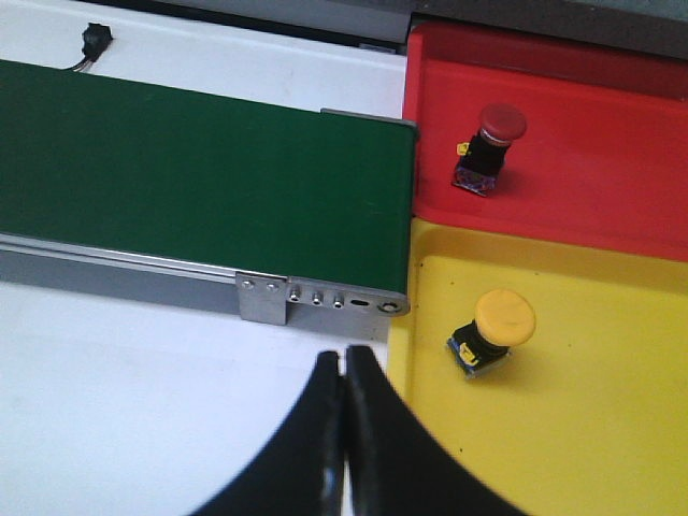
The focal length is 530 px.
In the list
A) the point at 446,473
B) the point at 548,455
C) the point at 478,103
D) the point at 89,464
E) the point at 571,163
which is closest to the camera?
the point at 446,473

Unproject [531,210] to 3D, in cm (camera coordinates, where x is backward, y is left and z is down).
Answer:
(-46.6, -16.8, -3.1)

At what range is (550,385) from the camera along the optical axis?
0.385 metres

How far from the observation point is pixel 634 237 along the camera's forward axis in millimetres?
461

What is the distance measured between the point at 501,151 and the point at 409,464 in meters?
0.389

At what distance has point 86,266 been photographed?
404 millimetres

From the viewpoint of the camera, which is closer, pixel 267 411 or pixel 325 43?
pixel 267 411

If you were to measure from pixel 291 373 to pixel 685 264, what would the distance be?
313 millimetres

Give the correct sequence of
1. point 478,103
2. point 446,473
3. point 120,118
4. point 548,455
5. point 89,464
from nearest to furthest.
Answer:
point 446,473, point 89,464, point 548,455, point 120,118, point 478,103

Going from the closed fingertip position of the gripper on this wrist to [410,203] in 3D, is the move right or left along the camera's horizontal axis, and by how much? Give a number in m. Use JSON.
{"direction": "right", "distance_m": 0.047}

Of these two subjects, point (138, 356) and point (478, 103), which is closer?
point (138, 356)

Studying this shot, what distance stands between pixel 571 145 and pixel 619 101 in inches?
3.75

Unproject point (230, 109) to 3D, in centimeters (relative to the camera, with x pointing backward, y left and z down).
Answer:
(-40.5, 8.4, -10.4)

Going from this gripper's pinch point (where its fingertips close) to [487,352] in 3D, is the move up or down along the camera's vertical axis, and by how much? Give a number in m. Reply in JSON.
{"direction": "down", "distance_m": 0.038}

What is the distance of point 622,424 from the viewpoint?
37.3 centimetres

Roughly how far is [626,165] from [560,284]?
6.41 inches

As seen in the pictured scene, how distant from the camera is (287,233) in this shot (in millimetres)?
353

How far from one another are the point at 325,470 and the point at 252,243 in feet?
0.926

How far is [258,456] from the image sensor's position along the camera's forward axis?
0.076 metres

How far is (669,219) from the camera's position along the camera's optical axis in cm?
47.5

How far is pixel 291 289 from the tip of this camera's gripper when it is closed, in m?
0.226

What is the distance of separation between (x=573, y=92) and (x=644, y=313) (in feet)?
0.822

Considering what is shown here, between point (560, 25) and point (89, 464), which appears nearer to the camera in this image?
point (89, 464)

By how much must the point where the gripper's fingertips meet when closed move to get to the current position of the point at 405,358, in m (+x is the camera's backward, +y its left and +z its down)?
(-0.244, -0.041, 0.045)

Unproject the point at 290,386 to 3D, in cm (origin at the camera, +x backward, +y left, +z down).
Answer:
(-37.0, 3.5, 9.8)

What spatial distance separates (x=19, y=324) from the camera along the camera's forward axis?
375 millimetres

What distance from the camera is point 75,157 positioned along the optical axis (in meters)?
0.369
